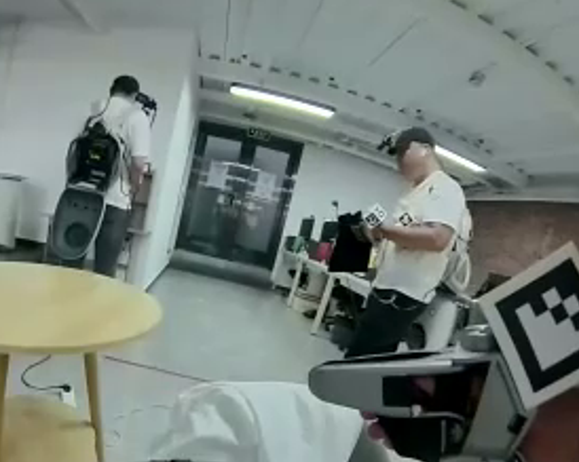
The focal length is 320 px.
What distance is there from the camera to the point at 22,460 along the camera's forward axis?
0.450m

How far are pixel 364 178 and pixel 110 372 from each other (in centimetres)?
501.8

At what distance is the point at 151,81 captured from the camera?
9.505 feet

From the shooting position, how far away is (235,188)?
17.401ft

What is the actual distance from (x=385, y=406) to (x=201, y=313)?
3.073m

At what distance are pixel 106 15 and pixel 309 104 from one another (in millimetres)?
2304

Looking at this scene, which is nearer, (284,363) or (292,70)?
(284,363)

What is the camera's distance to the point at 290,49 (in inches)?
132.04

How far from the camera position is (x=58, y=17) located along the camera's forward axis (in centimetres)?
260.2

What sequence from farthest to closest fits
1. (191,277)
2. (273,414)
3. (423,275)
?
(191,277) > (423,275) > (273,414)

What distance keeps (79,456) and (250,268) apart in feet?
15.776

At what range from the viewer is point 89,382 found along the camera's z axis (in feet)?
2.130

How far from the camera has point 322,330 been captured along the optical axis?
377.7 centimetres

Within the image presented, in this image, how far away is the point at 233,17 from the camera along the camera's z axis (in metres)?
2.866

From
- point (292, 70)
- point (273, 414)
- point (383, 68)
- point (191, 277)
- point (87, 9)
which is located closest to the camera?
point (273, 414)

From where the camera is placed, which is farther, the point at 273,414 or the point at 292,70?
the point at 292,70

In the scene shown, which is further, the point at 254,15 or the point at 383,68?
the point at 383,68

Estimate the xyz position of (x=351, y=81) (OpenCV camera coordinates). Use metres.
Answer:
(0.766, -1.699, 3.810)

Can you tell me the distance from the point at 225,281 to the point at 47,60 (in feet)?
12.538

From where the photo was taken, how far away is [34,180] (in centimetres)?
256.4

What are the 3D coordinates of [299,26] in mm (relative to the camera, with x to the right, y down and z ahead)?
(192, -1875, 2927)

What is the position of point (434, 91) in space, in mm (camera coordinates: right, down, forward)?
(1594, -1493, 3561)

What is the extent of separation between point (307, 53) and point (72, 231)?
9.706ft
